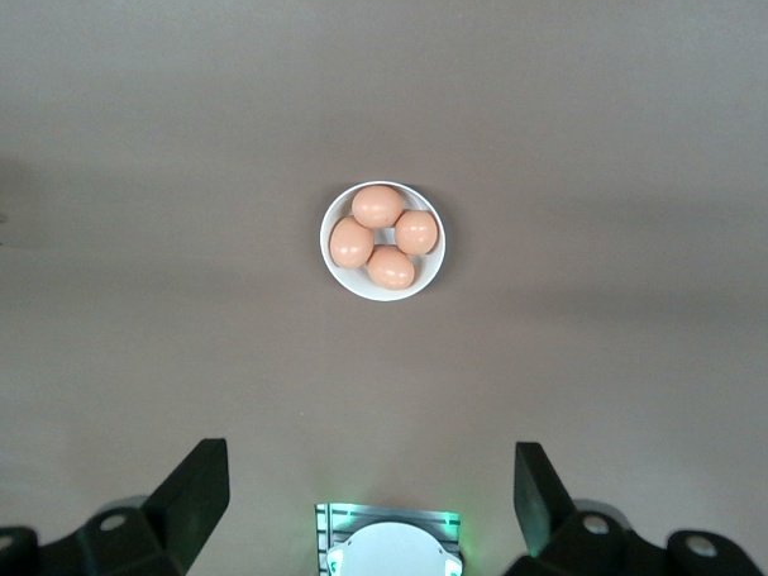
What's the vertical misalignment between the gripper heading and the white bowl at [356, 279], seen in the wrist cam?
Answer:
Up: 17 mm
Looking through the gripper camera, what's the vertical distance between the gripper's aim line and the orange-brown egg at [392, 271]?
Answer:
Up: 27 mm
Looking down the gripper's axis, how far ahead of the tips is the white bowl?
Answer:
326 mm
